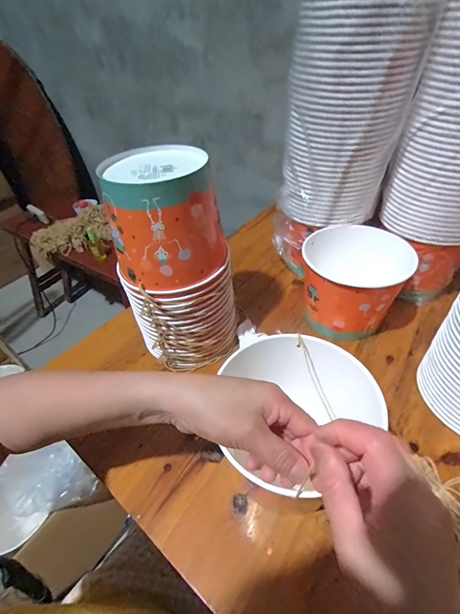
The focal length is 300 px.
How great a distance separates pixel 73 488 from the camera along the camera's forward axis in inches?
22.48

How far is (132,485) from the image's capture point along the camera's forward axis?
37.0 centimetres

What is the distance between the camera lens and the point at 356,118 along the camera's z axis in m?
0.420

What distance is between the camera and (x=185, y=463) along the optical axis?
386 mm

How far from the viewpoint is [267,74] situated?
87.0cm

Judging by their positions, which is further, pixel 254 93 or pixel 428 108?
pixel 254 93

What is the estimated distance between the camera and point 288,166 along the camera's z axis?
1.707 feet

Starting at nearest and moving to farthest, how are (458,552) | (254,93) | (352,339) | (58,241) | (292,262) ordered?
(458,552) → (352,339) → (292,262) → (254,93) → (58,241)

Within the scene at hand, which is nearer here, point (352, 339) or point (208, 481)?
point (208, 481)

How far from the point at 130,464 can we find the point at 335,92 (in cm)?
56.5

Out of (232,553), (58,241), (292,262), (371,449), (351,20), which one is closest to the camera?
(371,449)

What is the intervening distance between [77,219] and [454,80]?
1282 millimetres

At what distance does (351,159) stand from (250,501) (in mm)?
482

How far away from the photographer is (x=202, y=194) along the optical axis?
13.91 inches

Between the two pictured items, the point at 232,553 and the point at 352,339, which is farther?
the point at 352,339

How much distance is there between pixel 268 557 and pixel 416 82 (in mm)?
592

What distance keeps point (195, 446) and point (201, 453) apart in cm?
1.3

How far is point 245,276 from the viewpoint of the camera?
0.654m

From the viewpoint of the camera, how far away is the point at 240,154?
100.5 centimetres

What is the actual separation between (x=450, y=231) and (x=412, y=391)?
24.9 cm

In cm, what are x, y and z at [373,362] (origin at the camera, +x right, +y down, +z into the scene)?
(22.8, 8.8, 47.9)

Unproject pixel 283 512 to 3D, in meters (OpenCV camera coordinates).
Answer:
(0.061, 0.232, 0.342)

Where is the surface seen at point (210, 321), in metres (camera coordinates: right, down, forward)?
(-0.029, 0.022, 0.450)
